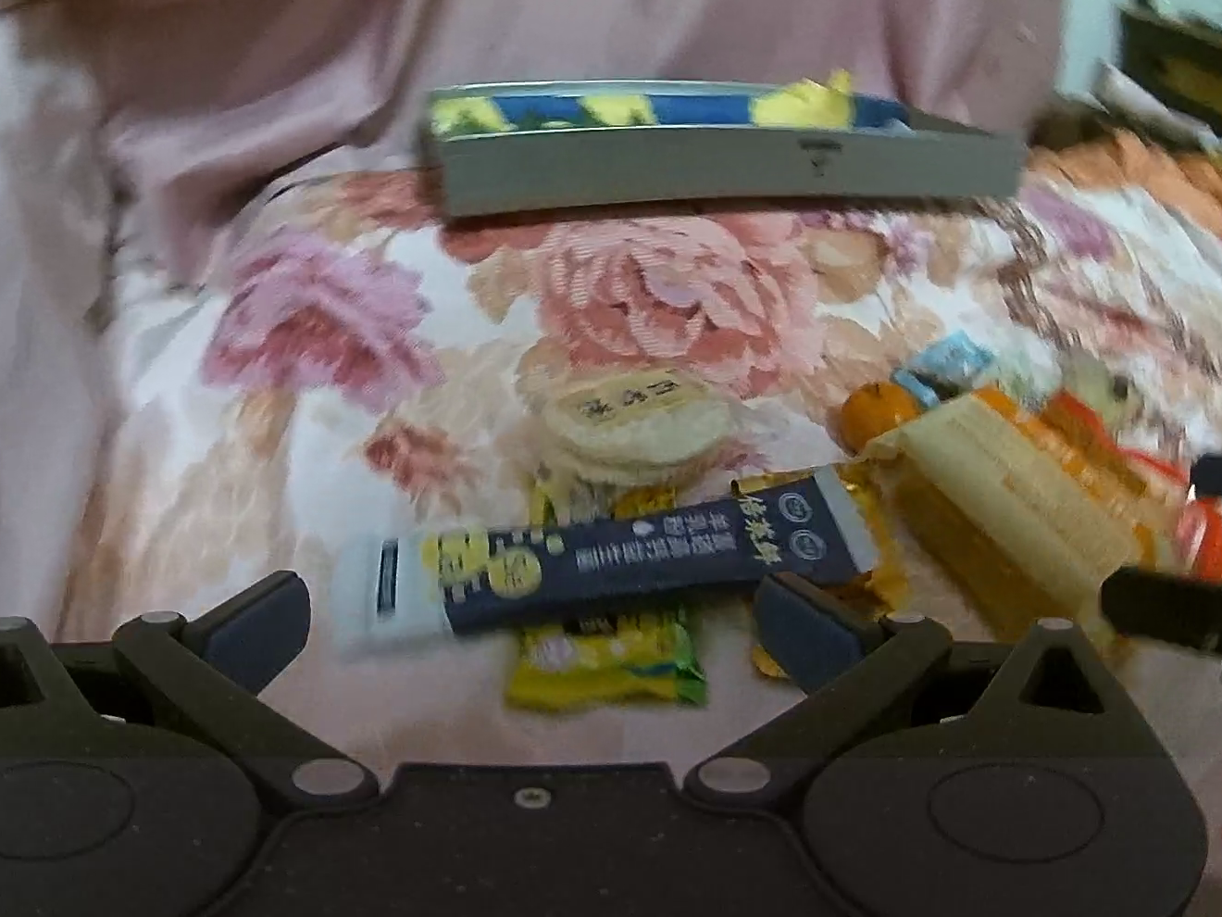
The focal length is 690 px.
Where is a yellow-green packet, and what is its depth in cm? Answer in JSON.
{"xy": [600, 662], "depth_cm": 19.2}
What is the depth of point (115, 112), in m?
0.300
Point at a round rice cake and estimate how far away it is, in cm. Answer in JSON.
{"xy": [632, 421], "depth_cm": 25.1}
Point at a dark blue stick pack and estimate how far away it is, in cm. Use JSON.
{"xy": [609, 560], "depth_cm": 20.5}
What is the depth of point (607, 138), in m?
0.280
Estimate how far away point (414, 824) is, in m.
0.053
